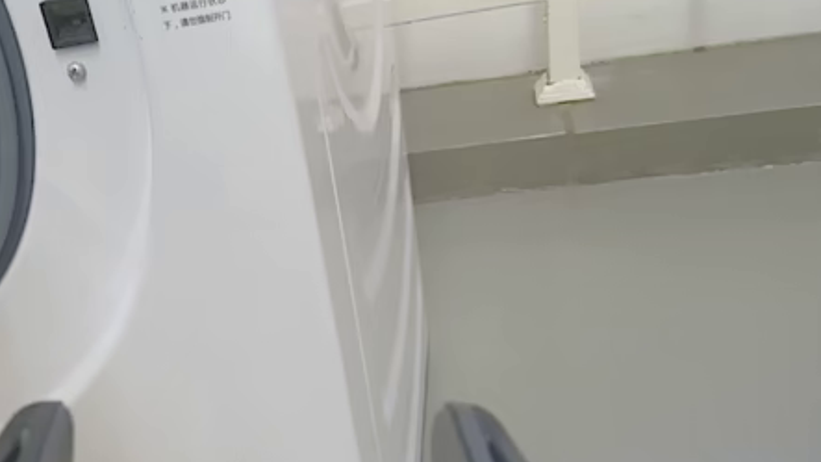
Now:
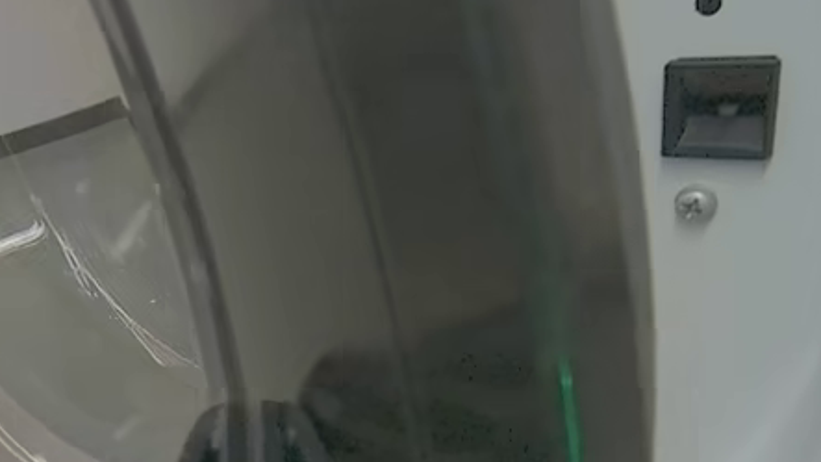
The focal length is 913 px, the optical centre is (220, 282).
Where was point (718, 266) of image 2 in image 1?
[94, 98]
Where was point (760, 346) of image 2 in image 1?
[125, 135]
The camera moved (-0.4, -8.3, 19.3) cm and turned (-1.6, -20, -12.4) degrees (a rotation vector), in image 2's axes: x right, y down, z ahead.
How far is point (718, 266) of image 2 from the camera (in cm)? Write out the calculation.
Match in image 1: (94, 98)
Lens distortion: small
Without the rotation = (94, 98) rotated by (1.6, 20, 12.4) degrees = (461, 79)
Parallax in x = 461 - 718 = -257 px
Pixels from centre = 461 - 220 = 241 px
Depth = (focal length * move right - pixels from centre * move ahead) / parallax = (913 * (-0.4) - 241 * 19.3) / (-257) = (-365.2 - 4651.3) / (-257) = -5016.5 / (-257) = 19.5 cm
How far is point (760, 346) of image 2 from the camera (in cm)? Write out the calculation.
Match in image 1: (125, 135)
Lens distortion: small
Without the rotation = (125, 135) rotated by (1.6, 20, 12.4) degrees = (485, 121)
Parallax in x = 485 - 760 = -275 px
Pixels from centre = 485 - 220 = 265 px
Depth = (focal length * move right - pixels from centre * move ahead) / parallax = (913 * (-0.4) - 265 * 19.3) / (-275) = (-365.2 - 5114.5) / (-275) = -5479.7 / (-275) = 19.9 cm
